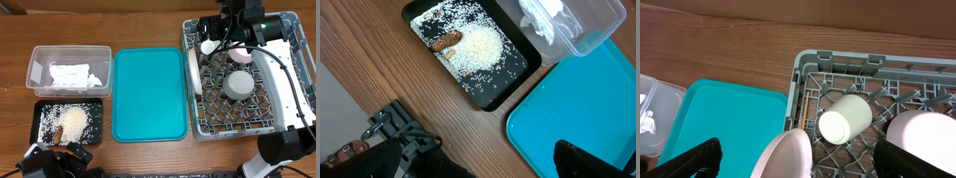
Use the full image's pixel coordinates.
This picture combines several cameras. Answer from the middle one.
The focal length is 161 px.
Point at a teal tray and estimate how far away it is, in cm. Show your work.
Pixel: (576, 113)
Edges: (547, 75), (624, 166)
Apparent size = √((624 − 547)² + (166 − 75)²) = 119 px
Real size ≈ 30.5 cm
Depth = focal length × real size ÷ apparent size = 161 × 30.5 ÷ 119 = 41.3 cm
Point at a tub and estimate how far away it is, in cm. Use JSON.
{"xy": [587, 34], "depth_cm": 44.0}
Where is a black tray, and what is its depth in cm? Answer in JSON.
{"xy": [485, 105], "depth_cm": 35.2}
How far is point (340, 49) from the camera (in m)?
0.303
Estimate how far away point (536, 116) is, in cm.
37.7
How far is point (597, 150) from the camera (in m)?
0.403
